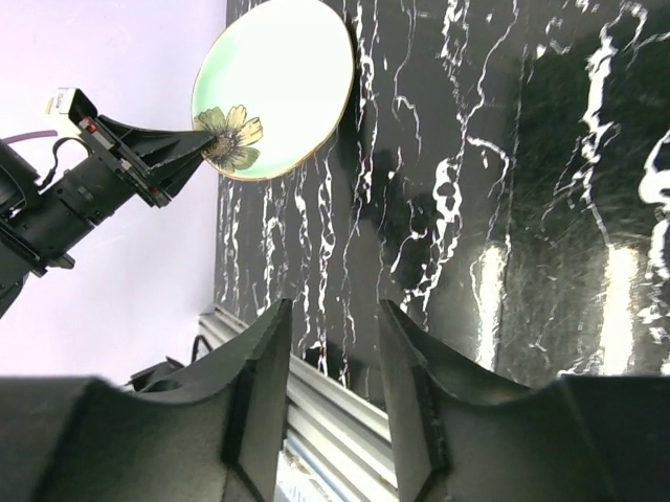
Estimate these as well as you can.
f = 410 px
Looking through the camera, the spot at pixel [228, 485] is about 7.1 centimetres away.
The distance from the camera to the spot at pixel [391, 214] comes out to 33.5 centimetres.
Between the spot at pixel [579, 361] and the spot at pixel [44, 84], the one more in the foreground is the spot at pixel [579, 361].
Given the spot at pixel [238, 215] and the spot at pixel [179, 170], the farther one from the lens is the spot at pixel [238, 215].
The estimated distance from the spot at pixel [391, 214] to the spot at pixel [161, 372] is 35.2 centimetres.
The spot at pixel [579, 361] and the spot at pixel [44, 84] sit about 81.6 centimetres from each other.
